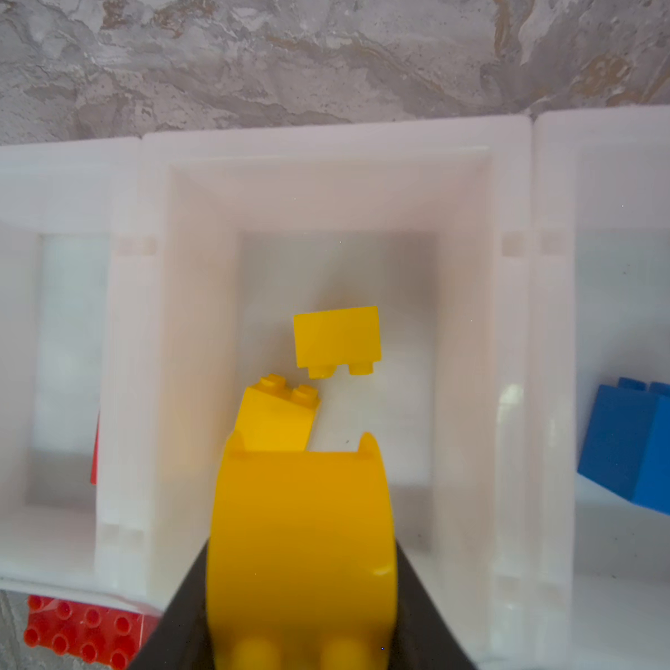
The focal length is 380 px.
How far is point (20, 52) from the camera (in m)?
0.229
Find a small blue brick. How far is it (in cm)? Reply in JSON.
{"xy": [664, 448], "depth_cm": 13.6}
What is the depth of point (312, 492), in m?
0.067
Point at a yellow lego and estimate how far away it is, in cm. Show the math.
Position in the image: (336, 338)
Edge pixels: (295, 346), (380, 339)
Size in pixels = sqrt((380 - 295)**2 + (346 - 339)**2) = 85 px
Actual size ~ 3.1 cm
Depth = focal length * actual size / size in pixels = 380 * 3.1 / 85 = 13.9 cm
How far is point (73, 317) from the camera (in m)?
0.214
